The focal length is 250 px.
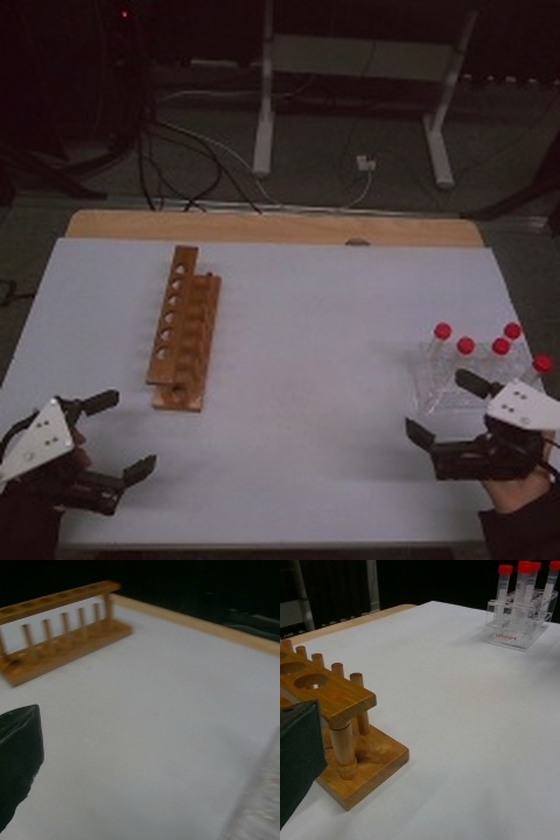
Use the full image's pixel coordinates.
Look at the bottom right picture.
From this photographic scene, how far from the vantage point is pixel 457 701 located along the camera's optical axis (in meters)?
0.305

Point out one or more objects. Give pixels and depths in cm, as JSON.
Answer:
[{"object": "tubes", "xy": [529, 587], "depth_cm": 43.7}, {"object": "wooden rack", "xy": [301, 694], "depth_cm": 15.9}]

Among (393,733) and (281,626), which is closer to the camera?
(393,733)

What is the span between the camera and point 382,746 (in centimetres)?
22.0

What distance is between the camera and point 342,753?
175mm

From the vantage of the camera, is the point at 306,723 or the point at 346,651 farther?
the point at 346,651

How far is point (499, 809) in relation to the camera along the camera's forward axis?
186 mm

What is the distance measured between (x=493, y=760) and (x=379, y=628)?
39.5 centimetres

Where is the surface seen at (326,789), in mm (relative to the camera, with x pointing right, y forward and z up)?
(-73, 196, -69)

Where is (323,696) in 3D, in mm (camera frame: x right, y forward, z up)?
(-60, 158, 3)

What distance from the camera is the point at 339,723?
0.145 metres

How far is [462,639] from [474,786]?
0.334m

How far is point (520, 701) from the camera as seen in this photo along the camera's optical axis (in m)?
0.305

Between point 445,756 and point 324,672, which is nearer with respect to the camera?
point 324,672

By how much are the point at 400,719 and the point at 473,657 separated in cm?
19.5

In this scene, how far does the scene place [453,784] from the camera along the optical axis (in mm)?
205

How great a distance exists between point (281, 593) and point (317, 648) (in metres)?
1.685

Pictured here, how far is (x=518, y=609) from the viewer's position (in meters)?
0.424
